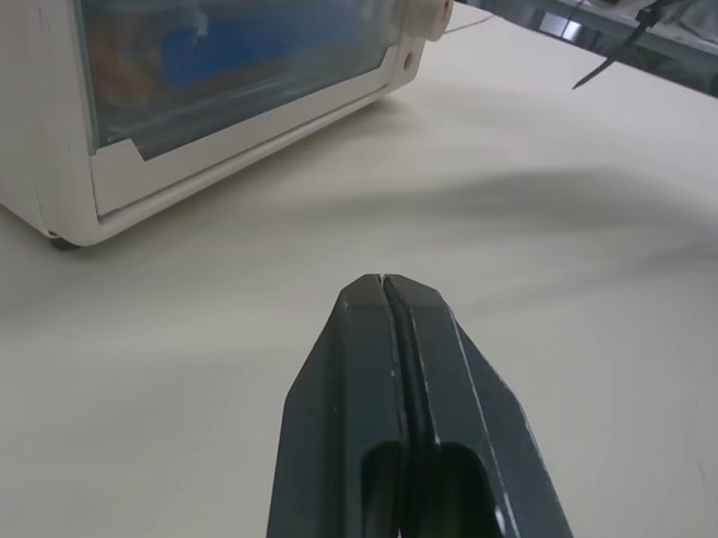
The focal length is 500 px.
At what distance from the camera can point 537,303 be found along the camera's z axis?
0.782ft

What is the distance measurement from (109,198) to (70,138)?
0.029 m

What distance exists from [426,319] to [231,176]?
21.6cm

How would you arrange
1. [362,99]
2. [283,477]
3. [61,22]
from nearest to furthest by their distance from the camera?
[283,477], [61,22], [362,99]

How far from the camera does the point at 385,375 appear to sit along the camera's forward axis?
0.065m

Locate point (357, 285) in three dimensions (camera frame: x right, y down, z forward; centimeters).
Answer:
(0.0, 0.3, 8.3)

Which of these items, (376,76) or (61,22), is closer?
(61,22)

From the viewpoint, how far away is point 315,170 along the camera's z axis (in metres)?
0.290

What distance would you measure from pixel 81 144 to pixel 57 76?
0.025 metres

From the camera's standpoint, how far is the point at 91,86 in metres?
0.160

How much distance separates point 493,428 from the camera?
6.1 cm

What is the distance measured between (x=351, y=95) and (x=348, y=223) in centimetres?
10.8

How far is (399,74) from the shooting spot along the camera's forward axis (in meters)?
0.363

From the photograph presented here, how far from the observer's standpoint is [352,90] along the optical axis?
12.55 inches

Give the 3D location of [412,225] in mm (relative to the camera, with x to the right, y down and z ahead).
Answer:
(28, -23, 269)

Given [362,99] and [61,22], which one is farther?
[362,99]

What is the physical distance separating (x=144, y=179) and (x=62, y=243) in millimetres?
49

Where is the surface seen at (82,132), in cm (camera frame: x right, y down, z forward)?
(-9.4, -4.7, 16.6)

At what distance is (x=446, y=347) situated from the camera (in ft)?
0.228

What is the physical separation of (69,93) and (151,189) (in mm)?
53

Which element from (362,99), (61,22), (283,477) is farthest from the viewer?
(362,99)

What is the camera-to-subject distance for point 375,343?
0.227 ft
